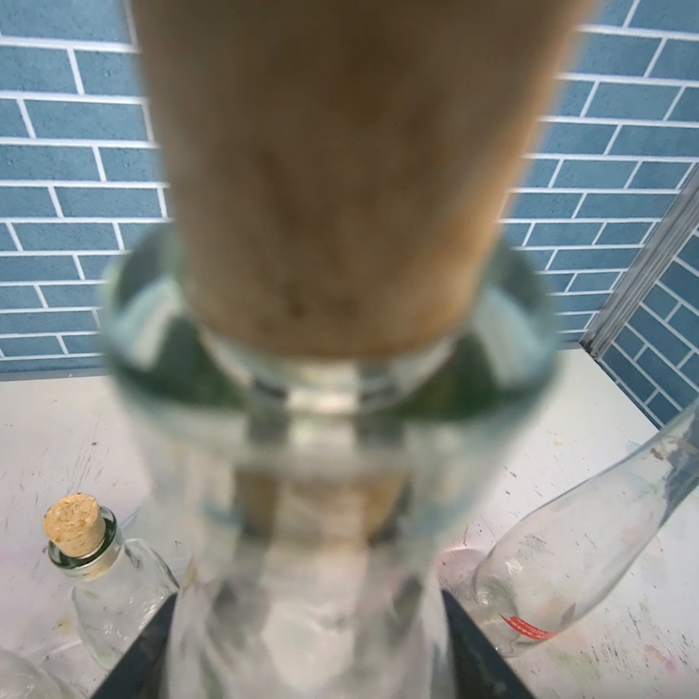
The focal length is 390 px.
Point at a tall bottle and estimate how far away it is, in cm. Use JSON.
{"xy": [560, 559], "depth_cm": 27.7}
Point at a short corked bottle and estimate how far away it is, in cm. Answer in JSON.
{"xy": [125, 583], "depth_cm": 20.8}
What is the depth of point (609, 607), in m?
0.429
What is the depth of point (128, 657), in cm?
7.2
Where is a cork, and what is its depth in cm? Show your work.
Location: (74, 522)
Endpoints: (63, 498), (86, 555)
Size in pixels = sqrt((86 - 63)**2 + (555 - 498)**2) = 61 px
Real size ~ 2.7 cm
Distance = focal length * real size / size in pixels = 390 * 2.7 / 61 = 17.3 cm
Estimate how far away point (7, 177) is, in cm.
43.7
